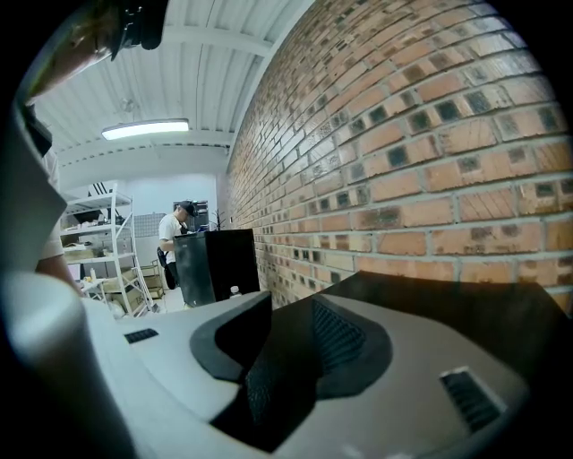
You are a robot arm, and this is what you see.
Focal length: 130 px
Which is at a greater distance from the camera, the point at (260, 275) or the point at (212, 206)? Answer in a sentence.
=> The point at (212, 206) is the more distant one.
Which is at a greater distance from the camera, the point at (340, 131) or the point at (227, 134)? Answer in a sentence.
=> The point at (227, 134) is the more distant one.
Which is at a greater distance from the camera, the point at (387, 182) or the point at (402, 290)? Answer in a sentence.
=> The point at (387, 182) is the more distant one.
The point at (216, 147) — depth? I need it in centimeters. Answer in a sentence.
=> That's 225.4 cm.
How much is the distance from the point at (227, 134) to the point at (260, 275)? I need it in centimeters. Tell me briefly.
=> Around 234.6 cm.
